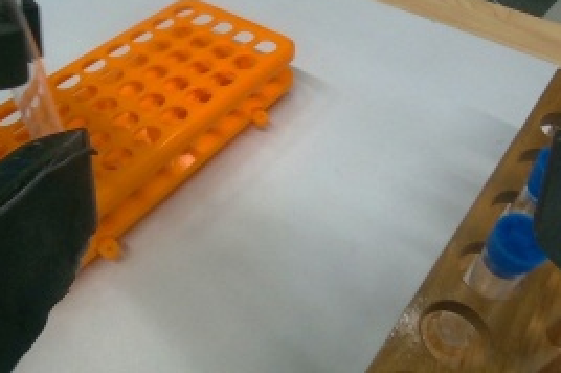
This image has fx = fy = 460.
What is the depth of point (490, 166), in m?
0.305
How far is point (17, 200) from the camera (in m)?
0.063
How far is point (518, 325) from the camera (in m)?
0.153
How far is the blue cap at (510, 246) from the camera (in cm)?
13.5
